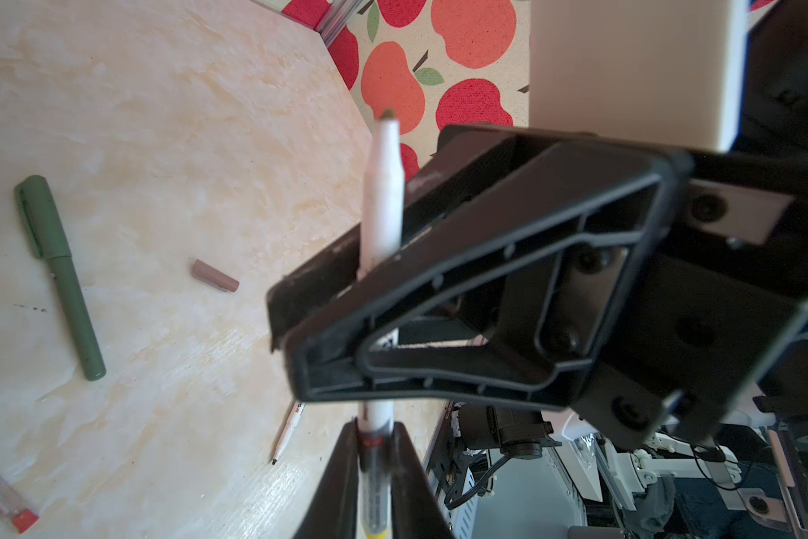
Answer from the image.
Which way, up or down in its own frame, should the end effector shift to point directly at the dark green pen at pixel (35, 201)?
For pointing at the dark green pen at pixel (35, 201), the required vertical shift in the end effector's frame is up.
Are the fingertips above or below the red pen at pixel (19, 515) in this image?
The fingertips appear above the red pen at pixel (19, 515) in the image.
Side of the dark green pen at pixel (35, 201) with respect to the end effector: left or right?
Left, that's it.
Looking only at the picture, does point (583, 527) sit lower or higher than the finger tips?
In the picture, point (583, 527) appears lower than the finger tips.
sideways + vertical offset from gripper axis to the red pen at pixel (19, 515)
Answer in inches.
The in-plane displacement from the gripper axis to the red pen at pixel (19, 515) amounts to 7.3 in left and 3.7 in down.
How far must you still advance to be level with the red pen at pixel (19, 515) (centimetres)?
Approx. 2.3 cm.
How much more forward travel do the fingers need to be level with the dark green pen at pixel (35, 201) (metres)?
The dark green pen at pixel (35, 201) is 0.137 m ahead.
